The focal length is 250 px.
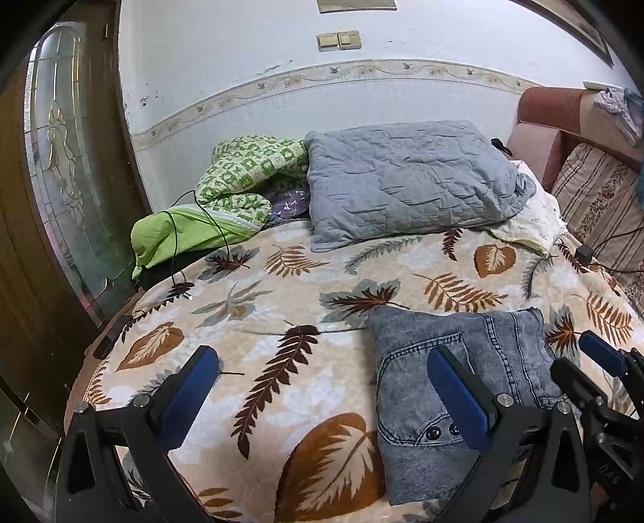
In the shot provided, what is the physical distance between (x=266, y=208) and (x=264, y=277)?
268mm

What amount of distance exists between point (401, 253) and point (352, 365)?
0.320 m

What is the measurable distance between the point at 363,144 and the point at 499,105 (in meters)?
0.805

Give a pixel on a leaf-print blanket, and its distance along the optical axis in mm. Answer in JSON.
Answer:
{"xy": [281, 322], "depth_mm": 408}

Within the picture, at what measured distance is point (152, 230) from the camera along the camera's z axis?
1.814 ft

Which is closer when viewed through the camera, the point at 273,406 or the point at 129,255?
the point at 273,406

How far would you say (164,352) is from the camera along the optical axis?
14.25 inches

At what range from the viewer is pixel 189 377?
81mm

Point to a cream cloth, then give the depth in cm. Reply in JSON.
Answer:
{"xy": [531, 225], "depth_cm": 45.2}

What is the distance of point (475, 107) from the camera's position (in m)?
0.731

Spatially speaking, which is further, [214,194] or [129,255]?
[129,255]

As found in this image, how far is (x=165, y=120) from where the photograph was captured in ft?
2.741

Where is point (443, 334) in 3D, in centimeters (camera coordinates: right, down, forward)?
(14.0, 6.6, 25.2)

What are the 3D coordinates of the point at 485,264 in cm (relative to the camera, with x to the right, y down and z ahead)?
(35.8, -2.7, 45.4)

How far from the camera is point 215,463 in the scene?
0.208m

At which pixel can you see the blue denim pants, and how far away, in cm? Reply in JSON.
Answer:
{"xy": [410, 389], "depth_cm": 22.3}

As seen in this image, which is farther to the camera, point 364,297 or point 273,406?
point 364,297

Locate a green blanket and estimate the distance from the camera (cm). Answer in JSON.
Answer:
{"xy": [226, 200], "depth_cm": 66.3}

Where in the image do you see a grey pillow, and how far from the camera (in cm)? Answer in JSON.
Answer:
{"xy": [407, 181], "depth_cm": 55.7}

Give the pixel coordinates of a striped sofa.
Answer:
[599,200]

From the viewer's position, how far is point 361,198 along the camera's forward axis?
22.68 inches

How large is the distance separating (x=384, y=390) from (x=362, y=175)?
531 millimetres

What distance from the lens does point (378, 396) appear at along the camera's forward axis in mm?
242
